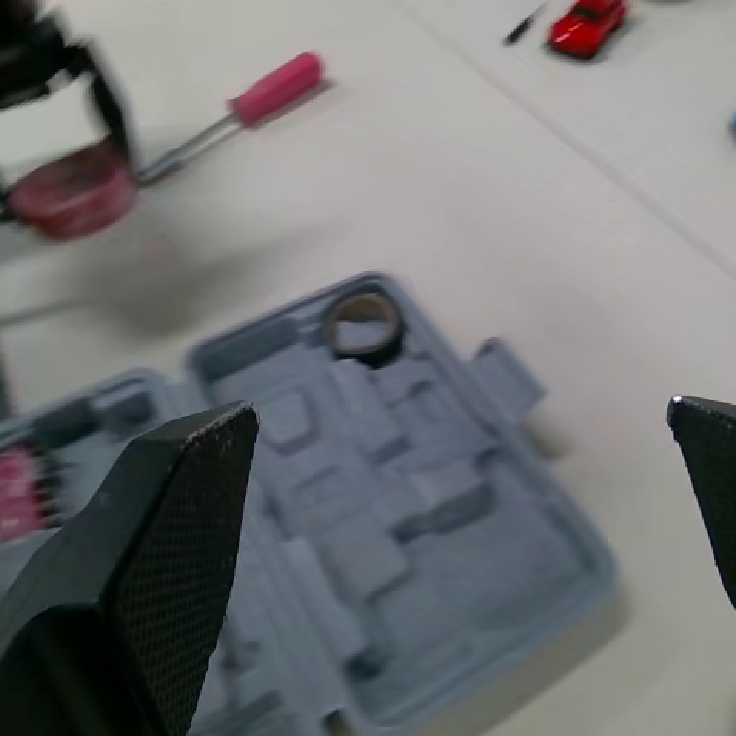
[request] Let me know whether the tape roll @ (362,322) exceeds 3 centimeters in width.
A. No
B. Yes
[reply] B
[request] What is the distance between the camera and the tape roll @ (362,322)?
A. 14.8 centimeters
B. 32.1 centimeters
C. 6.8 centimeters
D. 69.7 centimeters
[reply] B
